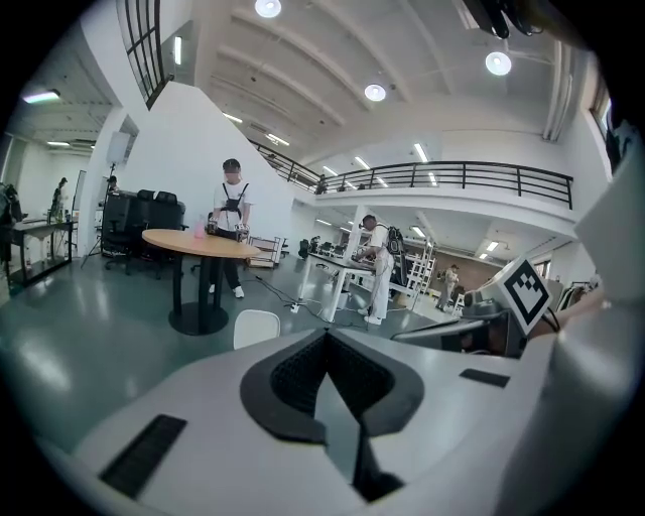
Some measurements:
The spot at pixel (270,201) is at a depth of 3.35 m.
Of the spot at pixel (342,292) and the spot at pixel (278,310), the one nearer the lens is the spot at pixel (278,310).
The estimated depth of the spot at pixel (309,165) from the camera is 7.09 m.
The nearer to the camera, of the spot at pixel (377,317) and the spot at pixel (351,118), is the spot at pixel (377,317).
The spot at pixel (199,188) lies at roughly 2.29 m from the camera.
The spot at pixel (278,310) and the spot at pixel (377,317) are 1.34 m apart.
